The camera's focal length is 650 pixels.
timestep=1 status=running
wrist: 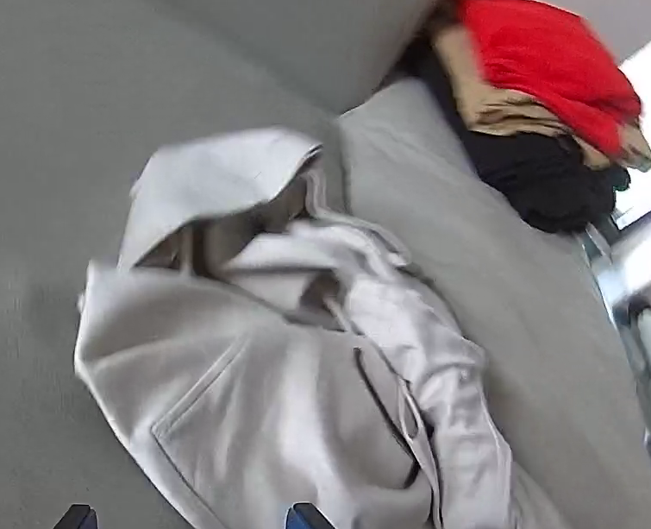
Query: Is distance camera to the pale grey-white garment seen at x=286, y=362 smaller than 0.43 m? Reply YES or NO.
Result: YES.
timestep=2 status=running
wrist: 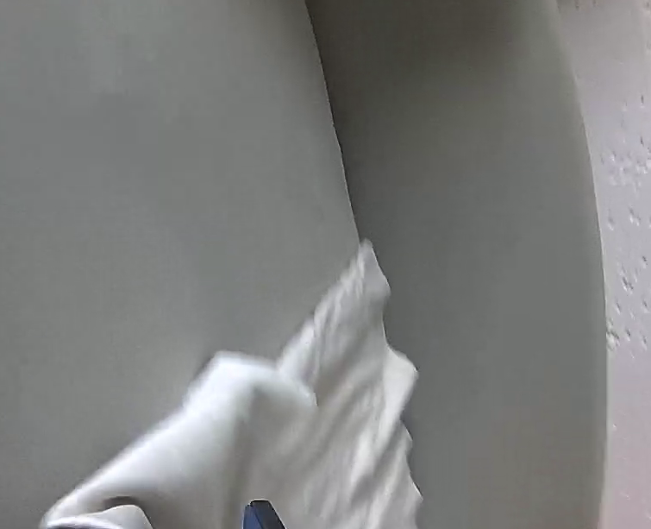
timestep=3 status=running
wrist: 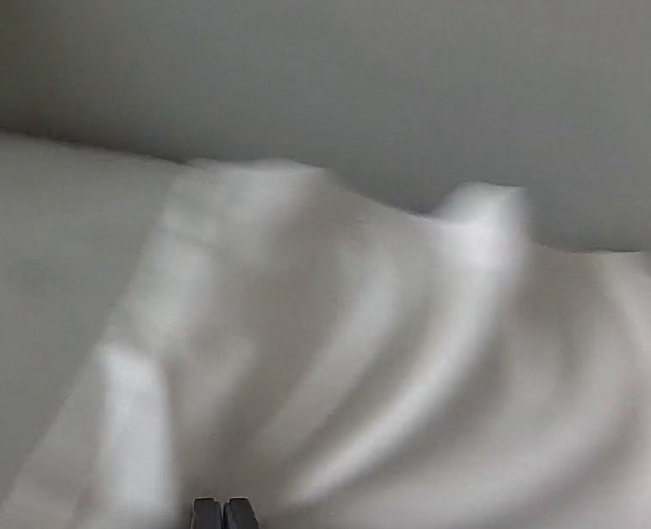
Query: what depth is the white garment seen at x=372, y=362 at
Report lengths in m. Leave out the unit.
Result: 0.197
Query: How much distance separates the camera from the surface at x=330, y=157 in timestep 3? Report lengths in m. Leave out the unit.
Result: 0.315
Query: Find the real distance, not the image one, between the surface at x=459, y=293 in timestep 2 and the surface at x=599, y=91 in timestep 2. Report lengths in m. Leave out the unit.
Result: 0.313
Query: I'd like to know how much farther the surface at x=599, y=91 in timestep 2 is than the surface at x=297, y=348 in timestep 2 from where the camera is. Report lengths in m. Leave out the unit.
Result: 0.312
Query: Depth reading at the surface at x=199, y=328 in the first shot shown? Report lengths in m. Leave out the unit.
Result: 0.215
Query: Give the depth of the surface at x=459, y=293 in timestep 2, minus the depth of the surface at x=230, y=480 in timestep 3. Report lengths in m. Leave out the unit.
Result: 0.465
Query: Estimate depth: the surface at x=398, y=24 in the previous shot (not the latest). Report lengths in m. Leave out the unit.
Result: 0.567
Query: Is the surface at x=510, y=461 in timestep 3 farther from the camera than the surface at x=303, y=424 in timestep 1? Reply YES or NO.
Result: NO.
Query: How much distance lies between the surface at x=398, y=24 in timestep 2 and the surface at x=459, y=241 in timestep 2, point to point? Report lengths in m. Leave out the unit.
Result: 0.210
